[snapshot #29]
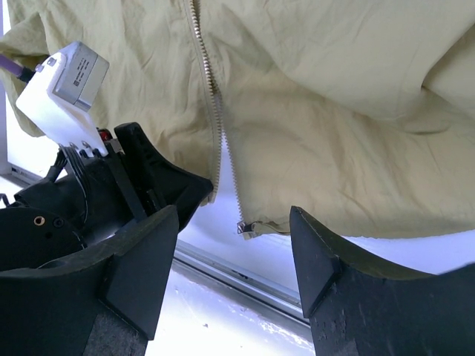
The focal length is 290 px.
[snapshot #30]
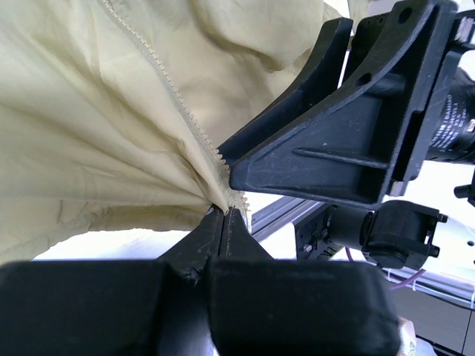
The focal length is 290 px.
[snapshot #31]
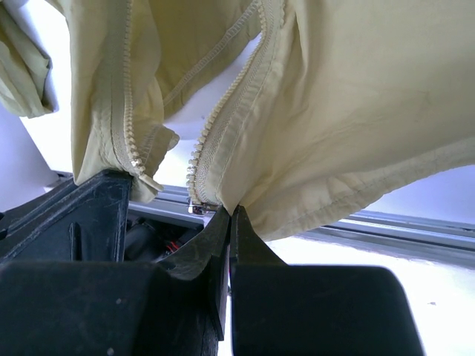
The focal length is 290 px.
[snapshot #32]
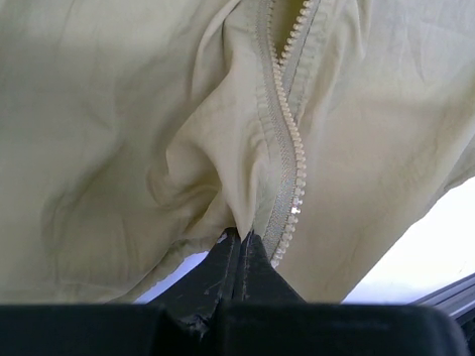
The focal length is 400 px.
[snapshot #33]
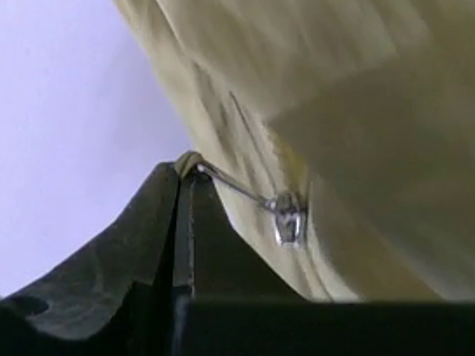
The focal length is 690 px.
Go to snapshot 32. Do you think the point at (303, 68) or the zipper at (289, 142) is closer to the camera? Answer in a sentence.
The zipper at (289, 142) is the nearer one.
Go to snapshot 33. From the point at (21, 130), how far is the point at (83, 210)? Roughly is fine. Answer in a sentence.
That's roughly 11 centimeters.
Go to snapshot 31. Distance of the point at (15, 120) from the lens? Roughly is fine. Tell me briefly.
Close to 50 centimeters.
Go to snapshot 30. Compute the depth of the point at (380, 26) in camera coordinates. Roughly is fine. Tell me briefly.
Maybe 16 centimeters.
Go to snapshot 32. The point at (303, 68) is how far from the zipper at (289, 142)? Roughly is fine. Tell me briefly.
About 5 centimeters, straight-line.
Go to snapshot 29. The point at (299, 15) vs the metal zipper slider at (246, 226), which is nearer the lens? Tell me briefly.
Looks like the point at (299, 15).
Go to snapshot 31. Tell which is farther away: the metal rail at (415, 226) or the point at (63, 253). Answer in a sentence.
The metal rail at (415, 226) is deeper.
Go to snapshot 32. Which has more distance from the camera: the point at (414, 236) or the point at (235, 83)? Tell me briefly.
The point at (414, 236), I'd say.
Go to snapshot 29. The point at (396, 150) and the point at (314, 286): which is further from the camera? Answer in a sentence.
The farther one is the point at (396, 150).
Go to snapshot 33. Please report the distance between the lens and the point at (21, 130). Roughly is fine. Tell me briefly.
About 74 centimeters.
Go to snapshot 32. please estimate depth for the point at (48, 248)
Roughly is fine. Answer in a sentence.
It's roughly 15 centimeters from the lens.
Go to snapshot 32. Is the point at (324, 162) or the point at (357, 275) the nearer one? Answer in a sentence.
The point at (324, 162) is closer.
